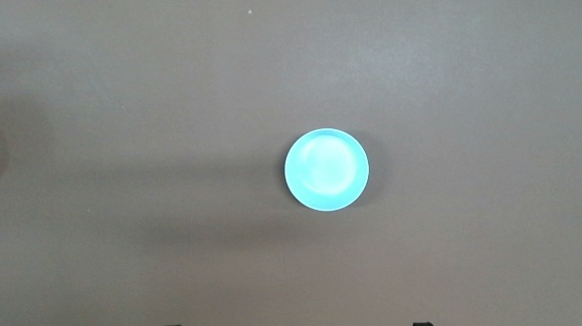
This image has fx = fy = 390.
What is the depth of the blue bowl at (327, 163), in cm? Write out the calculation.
Physical size ≈ 12.0 cm
Opposite edges: (284, 170), (368, 170)
Size in pixels = 368 - 284 = 84 px
Depth = focal length · physical size / size in pixels = 390 · 12.0 / 84 = 55.7 cm
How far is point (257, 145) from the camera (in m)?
0.583
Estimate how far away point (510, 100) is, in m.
0.567
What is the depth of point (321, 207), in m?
0.570
